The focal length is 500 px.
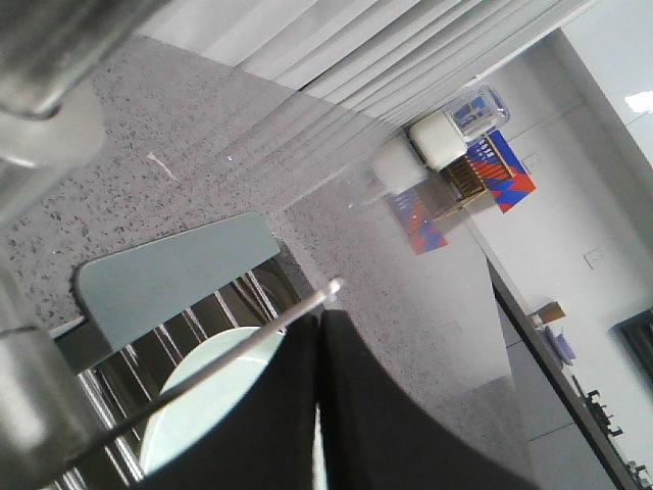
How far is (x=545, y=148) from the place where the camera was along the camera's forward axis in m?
2.365

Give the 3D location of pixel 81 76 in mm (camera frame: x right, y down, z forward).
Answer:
(-40, -25, 86)

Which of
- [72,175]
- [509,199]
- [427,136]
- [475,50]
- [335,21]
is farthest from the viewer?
[509,199]

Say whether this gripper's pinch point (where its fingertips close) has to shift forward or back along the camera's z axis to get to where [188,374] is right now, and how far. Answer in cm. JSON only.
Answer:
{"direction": "forward", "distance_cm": 16.0}

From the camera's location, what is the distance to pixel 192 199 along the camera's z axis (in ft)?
1.057

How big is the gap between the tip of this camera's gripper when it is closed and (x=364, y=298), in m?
0.389

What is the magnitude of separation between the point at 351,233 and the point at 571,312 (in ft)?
7.503

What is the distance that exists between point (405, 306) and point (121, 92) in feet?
1.361

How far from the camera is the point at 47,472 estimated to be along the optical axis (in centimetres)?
8.9

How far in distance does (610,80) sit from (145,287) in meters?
2.185

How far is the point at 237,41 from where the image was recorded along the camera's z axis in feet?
1.562

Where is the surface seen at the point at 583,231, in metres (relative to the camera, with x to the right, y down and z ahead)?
(1.267, 0.040, 2.404)

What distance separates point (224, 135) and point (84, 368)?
0.264 meters

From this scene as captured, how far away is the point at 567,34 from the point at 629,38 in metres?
0.216

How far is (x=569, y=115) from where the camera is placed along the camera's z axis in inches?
90.94

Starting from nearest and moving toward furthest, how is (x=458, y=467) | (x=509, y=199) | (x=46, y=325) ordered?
(x=458, y=467)
(x=46, y=325)
(x=509, y=199)

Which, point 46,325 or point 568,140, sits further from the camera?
point 568,140

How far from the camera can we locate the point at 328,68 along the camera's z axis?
703 millimetres

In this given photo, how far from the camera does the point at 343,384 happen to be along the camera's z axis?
0.274 feet

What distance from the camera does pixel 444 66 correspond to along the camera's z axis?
1191 millimetres

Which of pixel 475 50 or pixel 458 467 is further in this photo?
pixel 475 50

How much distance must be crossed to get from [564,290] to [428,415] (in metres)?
2.697

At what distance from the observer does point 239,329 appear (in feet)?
1.102

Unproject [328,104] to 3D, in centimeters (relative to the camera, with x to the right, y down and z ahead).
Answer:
(2.2, -20.8, 88.5)

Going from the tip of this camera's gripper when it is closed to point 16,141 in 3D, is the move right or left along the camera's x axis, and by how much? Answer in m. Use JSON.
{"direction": "left", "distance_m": 0.052}

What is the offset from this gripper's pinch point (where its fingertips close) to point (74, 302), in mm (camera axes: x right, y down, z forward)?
(-95, 1, 78)
